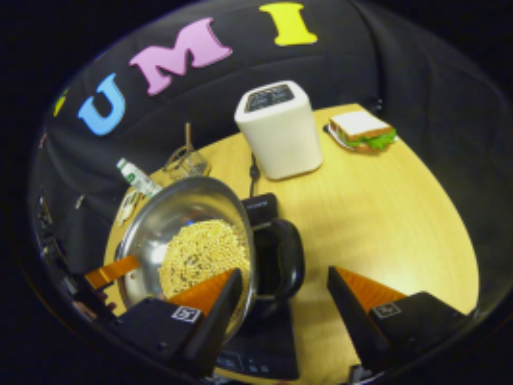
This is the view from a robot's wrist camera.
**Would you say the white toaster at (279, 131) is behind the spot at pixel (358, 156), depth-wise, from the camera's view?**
no

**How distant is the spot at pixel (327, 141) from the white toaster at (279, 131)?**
171 millimeters

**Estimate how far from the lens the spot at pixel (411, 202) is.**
191 millimeters

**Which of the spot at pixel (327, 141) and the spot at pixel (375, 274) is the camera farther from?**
the spot at pixel (327, 141)

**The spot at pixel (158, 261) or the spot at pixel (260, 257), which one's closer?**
the spot at pixel (260, 257)

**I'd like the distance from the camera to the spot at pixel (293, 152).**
283 millimeters

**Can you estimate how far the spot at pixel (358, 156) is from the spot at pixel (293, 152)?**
144 millimeters

